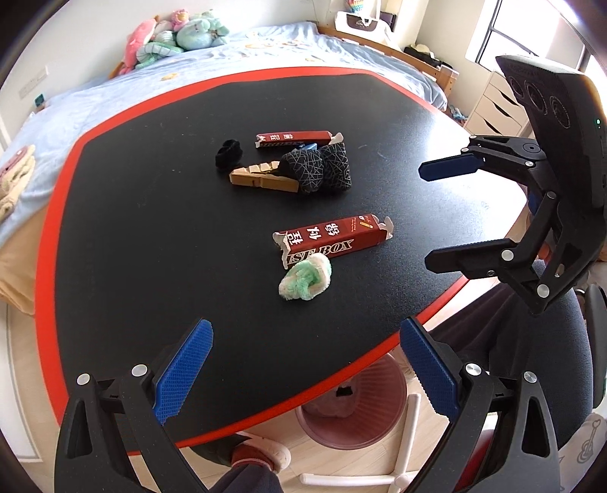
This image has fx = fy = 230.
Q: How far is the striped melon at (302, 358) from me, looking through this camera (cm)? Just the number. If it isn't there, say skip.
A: skip
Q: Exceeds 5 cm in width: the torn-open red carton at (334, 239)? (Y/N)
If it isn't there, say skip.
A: N
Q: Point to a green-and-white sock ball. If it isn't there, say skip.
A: (305, 283)
